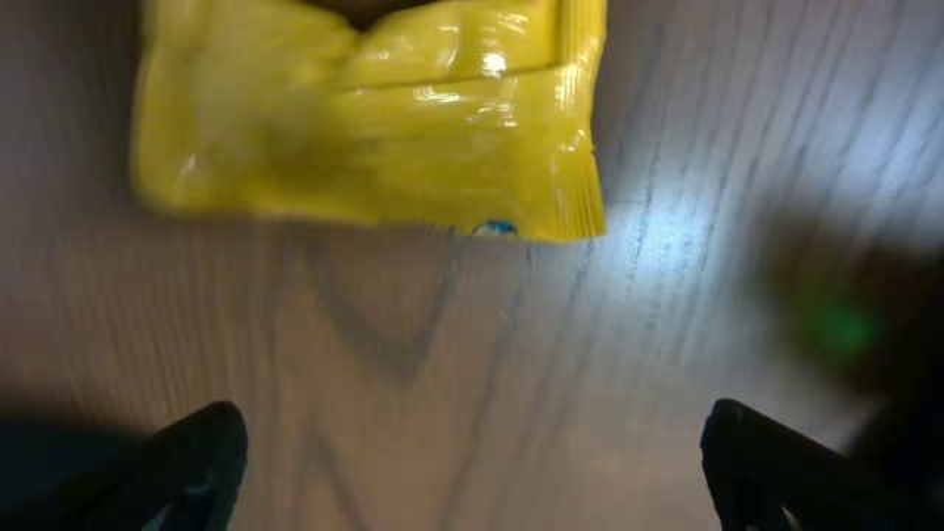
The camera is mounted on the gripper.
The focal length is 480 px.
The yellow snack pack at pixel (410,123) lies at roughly 4.1 in from the camera.
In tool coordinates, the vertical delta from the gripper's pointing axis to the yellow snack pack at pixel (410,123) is 2.2 in up.
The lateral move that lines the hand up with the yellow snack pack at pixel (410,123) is 0.5 in to the left.
